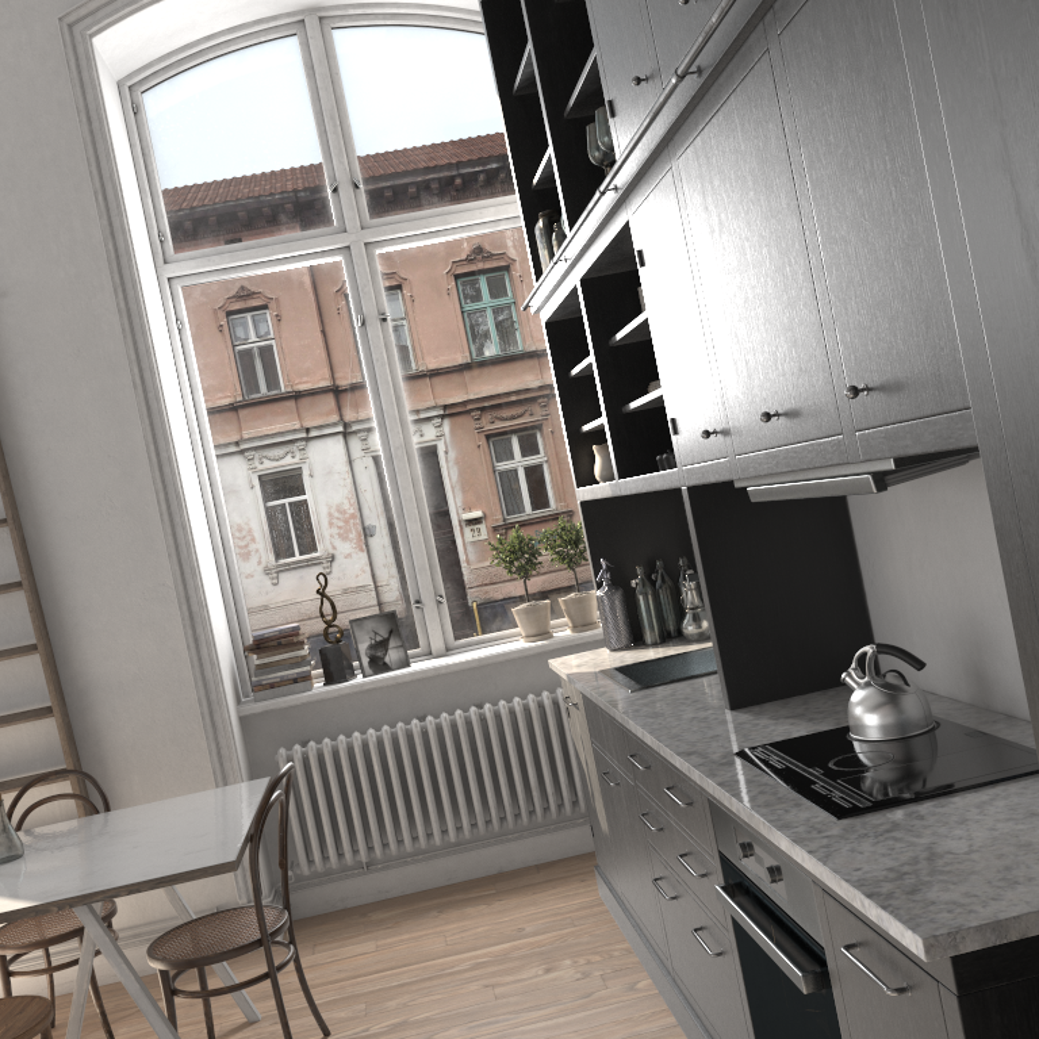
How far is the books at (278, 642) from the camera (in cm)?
522.9
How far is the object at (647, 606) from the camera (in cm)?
450.8
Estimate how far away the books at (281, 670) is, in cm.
523.6
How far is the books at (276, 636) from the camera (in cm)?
523.0
